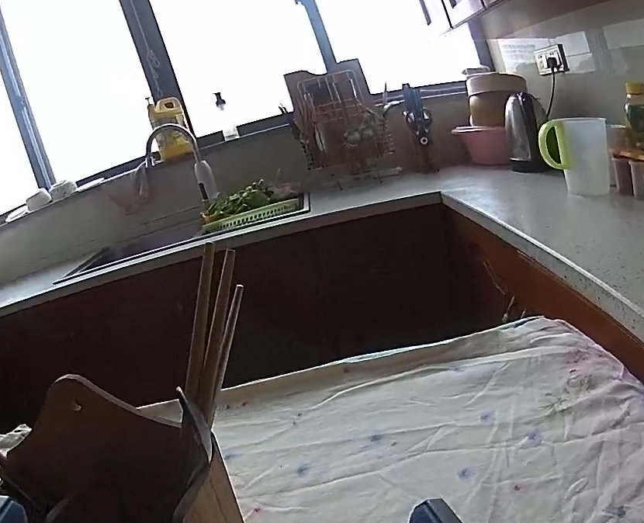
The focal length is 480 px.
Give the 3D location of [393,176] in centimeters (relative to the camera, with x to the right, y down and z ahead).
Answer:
(24.8, -29.0, 159.6)

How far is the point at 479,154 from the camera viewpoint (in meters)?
1.504

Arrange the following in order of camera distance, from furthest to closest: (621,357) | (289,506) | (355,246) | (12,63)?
(12,63), (355,246), (621,357), (289,506)

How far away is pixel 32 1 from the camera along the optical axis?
1.678 meters

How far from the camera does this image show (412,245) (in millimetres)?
1242

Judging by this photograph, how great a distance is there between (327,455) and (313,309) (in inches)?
35.42

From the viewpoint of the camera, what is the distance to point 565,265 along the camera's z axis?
0.590 meters

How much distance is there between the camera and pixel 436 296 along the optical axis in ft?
4.187

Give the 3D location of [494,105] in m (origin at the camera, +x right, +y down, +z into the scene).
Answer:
(0.566, -0.512, 1.414)

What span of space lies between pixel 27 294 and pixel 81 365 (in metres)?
0.295

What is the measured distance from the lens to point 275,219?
1289 millimetres

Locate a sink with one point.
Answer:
(127, 247)

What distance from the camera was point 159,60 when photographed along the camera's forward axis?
1.782 m

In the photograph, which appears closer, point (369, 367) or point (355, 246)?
point (369, 367)

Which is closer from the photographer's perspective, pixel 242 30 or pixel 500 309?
pixel 500 309

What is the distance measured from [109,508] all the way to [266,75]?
6.065 feet

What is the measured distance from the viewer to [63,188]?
178.2 cm

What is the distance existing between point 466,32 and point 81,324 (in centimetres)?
184.0
